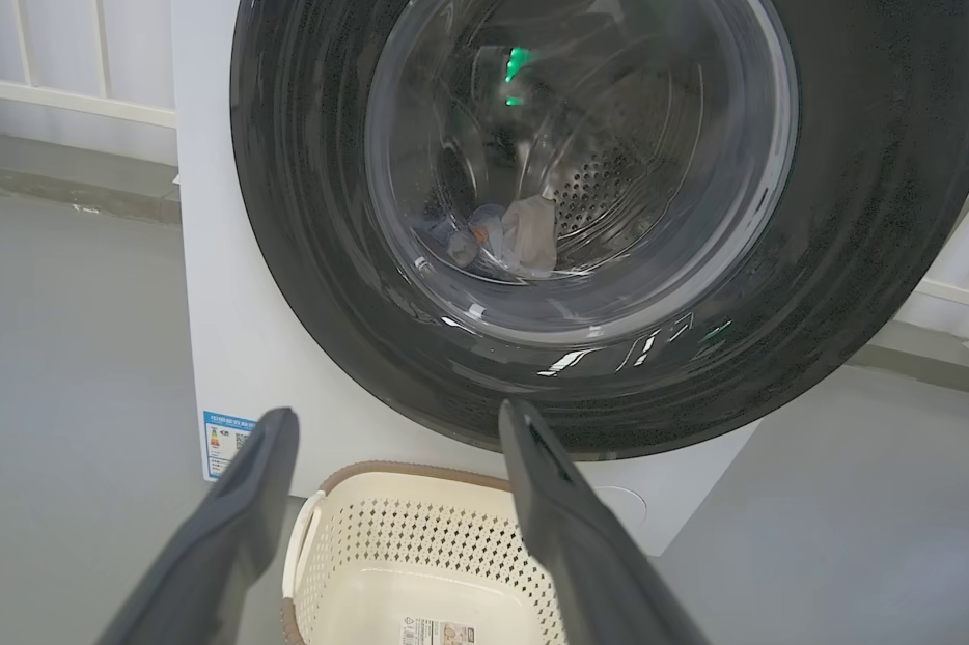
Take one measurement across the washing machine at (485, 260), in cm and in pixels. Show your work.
True size ≈ 51.7 cm
Endpoints: (186, 260), (931, 260)
Apparent size = 931 - 186 = 745 px
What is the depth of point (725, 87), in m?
0.338
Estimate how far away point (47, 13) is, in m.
0.949
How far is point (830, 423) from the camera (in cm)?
92.2
